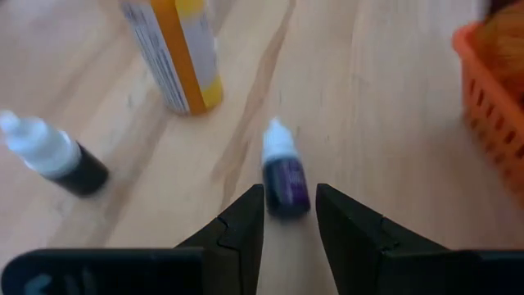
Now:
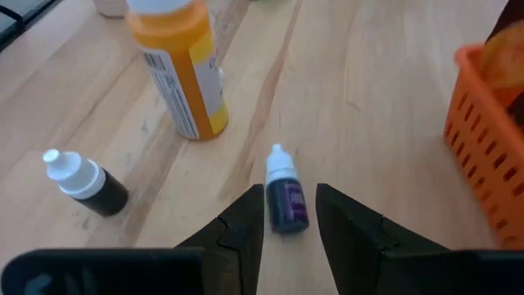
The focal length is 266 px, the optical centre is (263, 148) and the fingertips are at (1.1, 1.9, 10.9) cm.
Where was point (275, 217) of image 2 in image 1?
[273, 199]
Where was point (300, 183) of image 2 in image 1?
[300, 163]
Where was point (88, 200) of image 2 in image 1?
[58, 176]
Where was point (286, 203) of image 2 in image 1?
[285, 183]
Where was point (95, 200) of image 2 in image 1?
[68, 178]
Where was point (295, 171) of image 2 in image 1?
[295, 149]
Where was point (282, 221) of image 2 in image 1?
[281, 203]
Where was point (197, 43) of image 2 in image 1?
out of view
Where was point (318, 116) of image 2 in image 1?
[322, 92]
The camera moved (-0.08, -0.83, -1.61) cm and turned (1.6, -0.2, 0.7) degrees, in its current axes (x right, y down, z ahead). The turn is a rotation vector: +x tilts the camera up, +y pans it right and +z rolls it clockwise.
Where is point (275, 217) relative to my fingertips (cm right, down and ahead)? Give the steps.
In image 1: (273, 199)
Lens distortion: small
Without the rotation = (273, 199) rotated by (-1.6, 0.2, -0.7) degrees = (275, 207)
Shift in y = 207 - 217 = -10 px
Pixels from centre = 207 - 148 = 59 px
Depth = (focal length * move down - pixels from centre * move ahead) / shift = (266 * (-0.83) - 59 * (-1.61)) / (-10) = (-220.78 - (-94.99)) / (-10) = -125.79 / (-10) = 12.6 cm
Right of the camera = (x - centre x) * depth / focal length = (275 - 263) * 12.6 / 266 = 0.6 cm
Down from the camera = (y - centre y) * depth / focal length = (217 - 148) * 12.6 / 266 = 3.3 cm
From the fingertips = (right, down, depth) - fingertips = (0.6, 3.3, 12.6) - (1.1, 1.9, 10.9) = (-0.5, 1.4, 1.7) cm
Between the fingers? no
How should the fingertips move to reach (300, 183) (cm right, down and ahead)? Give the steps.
In image 1: (300, 163)
Lens distortion: small
Without the rotation = (300, 163) rotated by (-1.6, 0.2, -0.7) degrees = (301, 170)
Shift in y = 170 - 183 = -13 px
Pixels from centre = 170 - 148 = 22 px
Depth = (focal length * move down - pixels from centre * move ahead) / shift = (266 * (-0.83) - 22 * (-1.61)) / (-13) = (-220.78 - (-35.42)) / (-13) = -185.36 / (-13) = 14.3 cm
Right of the camera = (x - centre x) * depth / focal length = (300 - 263) * 14.3 / 266 = 2.0 cm
Down from the camera = (y - centre y) * depth / focal length = (183 - 148) * 14.3 / 266 = 1.9 cm
From the fingertips = (right, down, depth) - fingertips = (2.0, 1.9, 14.3) - (1.1, 1.9, 10.9) = (0.9, 0.0, 3.4) cm
Between the fingers? no
